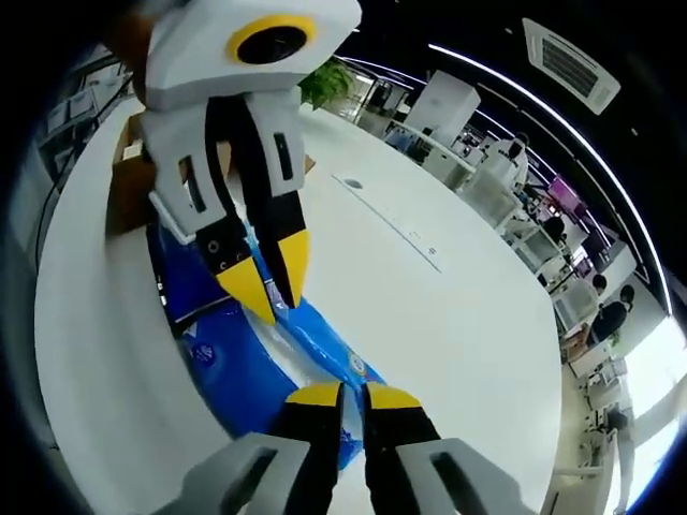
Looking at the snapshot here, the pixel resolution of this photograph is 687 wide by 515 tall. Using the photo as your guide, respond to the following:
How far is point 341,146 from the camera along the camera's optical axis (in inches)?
24.45

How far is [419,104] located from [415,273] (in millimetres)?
5345

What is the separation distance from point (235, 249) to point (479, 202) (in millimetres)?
2016

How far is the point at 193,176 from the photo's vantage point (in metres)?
0.070

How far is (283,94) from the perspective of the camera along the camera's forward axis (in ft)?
0.266

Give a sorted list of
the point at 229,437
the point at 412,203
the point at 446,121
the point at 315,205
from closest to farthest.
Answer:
1. the point at 229,437
2. the point at 315,205
3. the point at 412,203
4. the point at 446,121

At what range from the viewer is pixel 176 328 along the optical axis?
0.143 meters

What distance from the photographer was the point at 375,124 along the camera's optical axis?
463.5 cm

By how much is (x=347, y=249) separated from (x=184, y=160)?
0.243 metres

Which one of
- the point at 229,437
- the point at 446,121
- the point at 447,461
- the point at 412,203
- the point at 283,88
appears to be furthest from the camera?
the point at 446,121

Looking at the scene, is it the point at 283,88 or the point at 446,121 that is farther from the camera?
the point at 446,121

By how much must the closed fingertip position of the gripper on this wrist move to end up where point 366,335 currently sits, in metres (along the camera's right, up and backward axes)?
(0.002, -0.003, -0.097)

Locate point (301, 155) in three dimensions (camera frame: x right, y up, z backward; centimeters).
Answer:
(-2.7, 6.4, -10.4)

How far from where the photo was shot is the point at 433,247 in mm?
410

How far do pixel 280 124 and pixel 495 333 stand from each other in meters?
0.401

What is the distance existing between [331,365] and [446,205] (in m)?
0.664

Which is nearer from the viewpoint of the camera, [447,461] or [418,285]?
[447,461]

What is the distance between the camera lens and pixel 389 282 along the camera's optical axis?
0.291 m

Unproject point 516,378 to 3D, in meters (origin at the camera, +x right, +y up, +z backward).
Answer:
(0.268, -0.166, -0.274)

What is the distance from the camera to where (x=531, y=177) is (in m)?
4.093

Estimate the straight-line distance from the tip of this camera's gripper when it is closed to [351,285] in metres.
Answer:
0.140

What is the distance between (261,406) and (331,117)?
1.244m

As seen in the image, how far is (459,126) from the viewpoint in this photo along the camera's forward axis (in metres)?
3.919

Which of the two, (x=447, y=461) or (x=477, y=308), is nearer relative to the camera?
(x=447, y=461)

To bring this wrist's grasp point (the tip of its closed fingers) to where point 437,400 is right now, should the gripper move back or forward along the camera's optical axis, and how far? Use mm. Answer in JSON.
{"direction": "forward", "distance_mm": 75}

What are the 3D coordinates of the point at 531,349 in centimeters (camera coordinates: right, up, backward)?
(37.5, -15.2, -35.0)

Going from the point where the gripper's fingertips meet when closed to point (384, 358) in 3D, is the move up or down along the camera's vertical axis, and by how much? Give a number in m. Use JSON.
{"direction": "down", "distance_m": 0.026}
